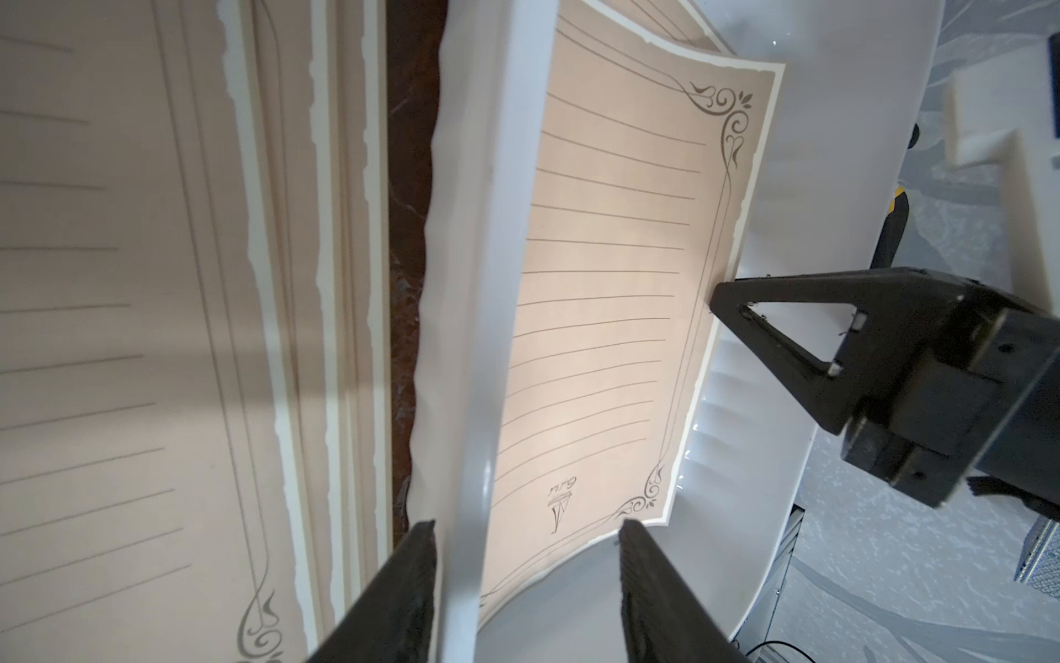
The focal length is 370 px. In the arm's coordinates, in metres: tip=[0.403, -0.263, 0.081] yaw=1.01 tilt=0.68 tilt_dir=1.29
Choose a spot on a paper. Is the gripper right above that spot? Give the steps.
Paper: at (657, 111)
Spot straight below the gripper: (429, 433)
Error right in the image ~ 0.114 m
Error up in the image ~ 0.115 m
Image right, in the arm's axes = (cos(yaw), sin(yaw)) = (cos(1.01), sin(1.01)) = (0.532, 0.847)
Image up, in the arm's axes = (-sin(yaw), cos(yaw)) = (-0.847, 0.532)
Move = error right * image right + error up * image up = 0.114 * (0.532, 0.847) + 0.115 * (-0.847, 0.532) = (-0.037, 0.158) m
Target = tip + move = (0.403, -0.263) + (-0.037, 0.158) = (0.366, -0.105) m
Length of the move = sqrt((-0.037)**2 + 0.158**2) = 0.162 m
Lined up (within 0.02 m)? 0.162 >= 0.02, so no
